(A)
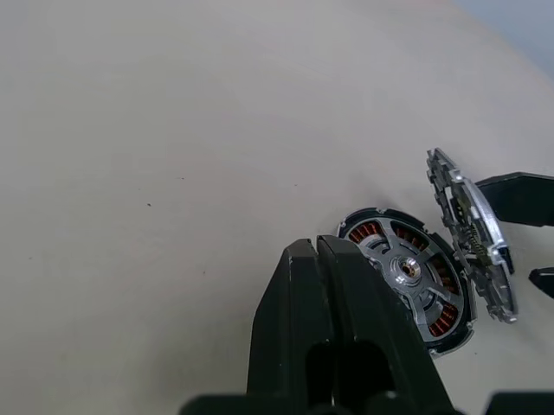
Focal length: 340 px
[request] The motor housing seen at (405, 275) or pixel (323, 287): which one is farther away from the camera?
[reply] The motor housing seen at (405, 275).
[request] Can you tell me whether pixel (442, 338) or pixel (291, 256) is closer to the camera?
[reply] Pixel (291, 256).
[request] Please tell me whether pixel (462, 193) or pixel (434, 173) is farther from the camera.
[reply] Pixel (434, 173).
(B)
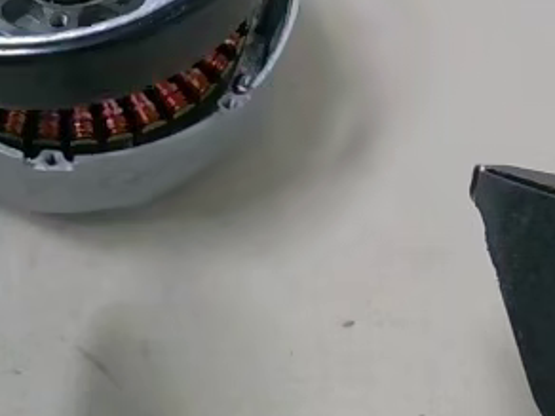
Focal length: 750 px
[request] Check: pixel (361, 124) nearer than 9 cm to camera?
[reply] No.
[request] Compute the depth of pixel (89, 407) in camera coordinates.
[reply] About 13.9 cm.
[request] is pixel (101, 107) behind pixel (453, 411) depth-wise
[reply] No.
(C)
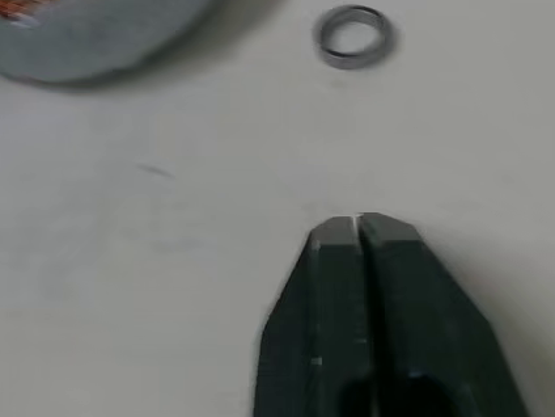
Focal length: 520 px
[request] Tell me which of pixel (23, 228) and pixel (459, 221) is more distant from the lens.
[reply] Pixel (23, 228).
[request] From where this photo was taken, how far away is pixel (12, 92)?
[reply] About 16.1 cm.
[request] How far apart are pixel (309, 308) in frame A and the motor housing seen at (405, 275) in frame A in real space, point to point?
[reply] About 12.9 cm.
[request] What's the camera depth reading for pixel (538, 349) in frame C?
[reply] About 9.5 cm.
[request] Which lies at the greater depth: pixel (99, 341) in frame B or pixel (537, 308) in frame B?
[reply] Pixel (99, 341) in frame B.
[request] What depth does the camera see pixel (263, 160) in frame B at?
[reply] About 16.5 cm.
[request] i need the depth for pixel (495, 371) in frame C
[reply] About 6.2 cm.
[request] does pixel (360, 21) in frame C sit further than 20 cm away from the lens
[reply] No.
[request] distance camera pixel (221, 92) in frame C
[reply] About 14.4 cm.
